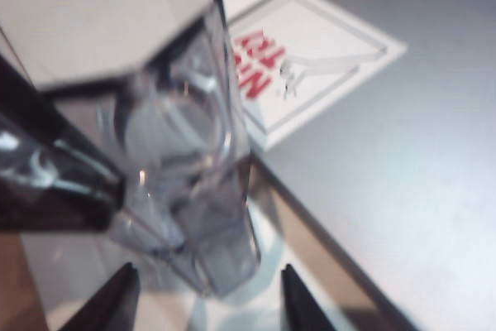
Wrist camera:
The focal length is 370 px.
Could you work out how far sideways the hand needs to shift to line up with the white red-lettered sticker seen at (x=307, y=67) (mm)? right 39 mm
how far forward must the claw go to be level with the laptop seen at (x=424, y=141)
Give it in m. 0.071 m
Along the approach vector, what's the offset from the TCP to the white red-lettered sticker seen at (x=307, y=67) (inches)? 4.9 in
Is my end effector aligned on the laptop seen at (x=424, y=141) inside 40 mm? no
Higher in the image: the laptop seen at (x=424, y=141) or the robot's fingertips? the laptop seen at (x=424, y=141)
